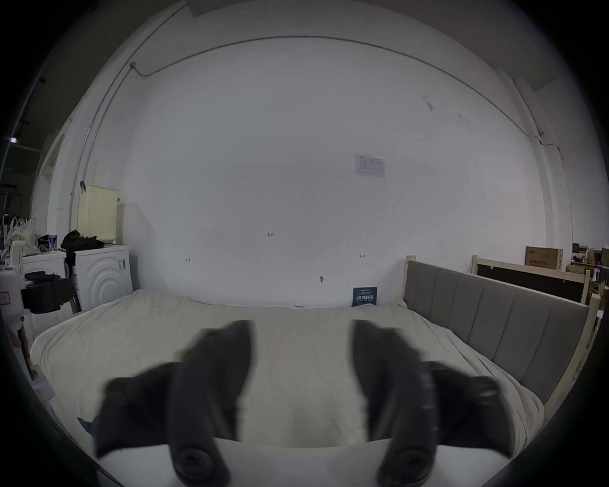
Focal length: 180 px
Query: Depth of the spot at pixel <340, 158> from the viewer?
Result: 1.147 meters.
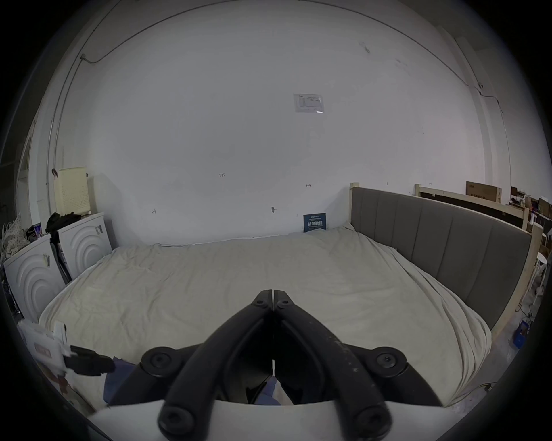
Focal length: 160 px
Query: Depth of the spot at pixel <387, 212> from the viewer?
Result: 0.714 meters.
